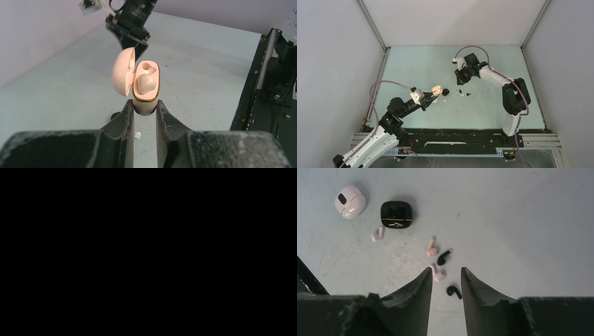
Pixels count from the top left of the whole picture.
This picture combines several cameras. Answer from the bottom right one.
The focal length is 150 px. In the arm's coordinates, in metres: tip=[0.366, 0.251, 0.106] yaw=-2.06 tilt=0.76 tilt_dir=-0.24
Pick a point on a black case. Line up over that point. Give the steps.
Black case: pixel (396, 214)
Spot straight below the gripper: (461, 253)
Error right in the picture ~ -0.097 m
Error up in the picture ~ 0.064 m
Picture right, in the arm's axes = (cos(yaw), sin(yaw)) = (cos(-2.06), sin(-2.06)) = (-0.470, -0.883)
Picture up, in the arm's axes = (-sin(yaw), cos(yaw)) = (0.883, -0.470)
Move = error right * picture right + error up * picture up = -0.097 * (-0.470, -0.883) + 0.064 * (0.883, -0.470) = (0.102, 0.056) m
New position = tip + move = (0.366, 0.251) + (0.102, 0.056) = (0.468, 0.307) m
Distance to move = sqrt(0.102**2 + 0.056**2) = 0.116 m
Already lined up (within 0.02 m)? 0.116 >= 0.02, so no
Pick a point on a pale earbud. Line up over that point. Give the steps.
Pale earbud: pixel (438, 276)
Spot straight below the gripper: (461, 253)
Error right in the picture ~ -0.037 m
Error up in the picture ~ -0.038 m
Picture right, in the arm's axes = (cos(yaw), sin(yaw)) = (cos(-2.06), sin(-2.06)) = (-0.470, -0.883)
Picture up, in the arm's axes = (-sin(yaw), cos(yaw)) = (0.883, -0.470)
Move = error right * picture right + error up * picture up = -0.037 * (-0.470, -0.883) + (-0.038) * (0.883, -0.470) = (-0.016, 0.051) m
New position = tip + move = (0.366, 0.251) + (-0.016, 0.051) = (0.350, 0.302) m
Distance to move = sqrt((-0.016)**2 + 0.051**2) = 0.053 m
Already lined up (within 0.02 m)? 0.053 >= 0.02, so no
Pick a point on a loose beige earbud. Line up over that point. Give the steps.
Loose beige earbud: pixel (431, 251)
Spot straight below the gripper: (461, 253)
Error right in the picture ~ -0.050 m
Error up in the picture ~ 0.004 m
Picture right, in the arm's axes = (cos(yaw), sin(yaw)) = (cos(-2.06), sin(-2.06)) = (-0.470, -0.883)
Picture up, in the arm's axes = (-sin(yaw), cos(yaw)) = (0.883, -0.470)
Move = error right * picture right + error up * picture up = -0.050 * (-0.470, -0.883) + 0.004 * (0.883, -0.470) = (0.027, 0.042) m
New position = tip + move = (0.366, 0.251) + (0.027, 0.042) = (0.393, 0.293) m
Distance to move = sqrt(0.027**2 + 0.042**2) = 0.050 m
Already lined up (within 0.02 m)? 0.050 >= 0.02, so no
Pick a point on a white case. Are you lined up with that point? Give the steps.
White case: pixel (350, 202)
Spot straight below the gripper: (461, 253)
Error right in the picture ~ -0.181 m
Error up in the picture ~ 0.087 m
Picture right, in the arm's axes = (cos(yaw), sin(yaw)) = (cos(-2.06), sin(-2.06)) = (-0.470, -0.883)
Picture up, in the arm's axes = (-sin(yaw), cos(yaw)) = (0.883, -0.470)
Move = error right * picture right + error up * picture up = -0.181 * (-0.470, -0.883) + 0.087 * (0.883, -0.470) = (0.162, 0.119) m
New position = tip + move = (0.366, 0.251) + (0.162, 0.119) = (0.528, 0.370) m
Distance to move = sqrt(0.162**2 + 0.119**2) = 0.201 m
Lined up (within 0.02 m)? 0.201 >= 0.02, so no
